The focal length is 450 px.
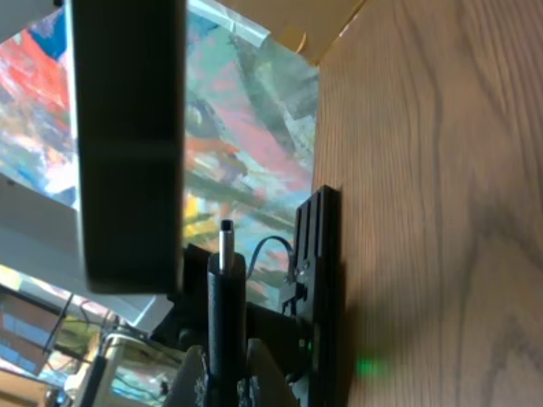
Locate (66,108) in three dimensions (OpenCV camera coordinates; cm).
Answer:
(-46.9, -21.7, 97.2)

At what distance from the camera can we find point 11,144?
107.7 cm

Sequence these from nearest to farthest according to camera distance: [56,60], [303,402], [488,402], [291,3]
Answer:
[488,402] → [303,402] → [291,3] → [56,60]

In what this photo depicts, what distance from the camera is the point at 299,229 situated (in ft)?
1.826

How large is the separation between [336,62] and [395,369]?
0.521m

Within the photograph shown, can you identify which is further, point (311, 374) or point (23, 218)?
point (311, 374)

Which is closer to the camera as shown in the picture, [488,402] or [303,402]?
[488,402]

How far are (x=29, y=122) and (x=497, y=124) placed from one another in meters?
1.006

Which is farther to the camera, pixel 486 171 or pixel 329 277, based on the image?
pixel 329 277

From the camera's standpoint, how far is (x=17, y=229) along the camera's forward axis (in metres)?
0.296

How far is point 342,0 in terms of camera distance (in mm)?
737

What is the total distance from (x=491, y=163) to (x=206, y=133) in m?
0.727

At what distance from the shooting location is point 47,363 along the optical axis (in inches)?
81.26

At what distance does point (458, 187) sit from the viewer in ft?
1.233

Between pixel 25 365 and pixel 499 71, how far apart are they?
2383 millimetres

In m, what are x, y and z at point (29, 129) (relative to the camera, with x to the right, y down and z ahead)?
(-0.595, -0.183, 1.031)

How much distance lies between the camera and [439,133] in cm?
42.6

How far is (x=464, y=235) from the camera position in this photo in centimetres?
34.9

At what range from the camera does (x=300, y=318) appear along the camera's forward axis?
0.434 meters

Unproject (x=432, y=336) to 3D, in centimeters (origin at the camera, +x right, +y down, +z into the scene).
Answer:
(11.4, 9.5, 33.2)

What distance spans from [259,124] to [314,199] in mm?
453

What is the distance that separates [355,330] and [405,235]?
0.096 m

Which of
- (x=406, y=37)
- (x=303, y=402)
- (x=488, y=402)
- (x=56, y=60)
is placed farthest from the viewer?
(x=56, y=60)
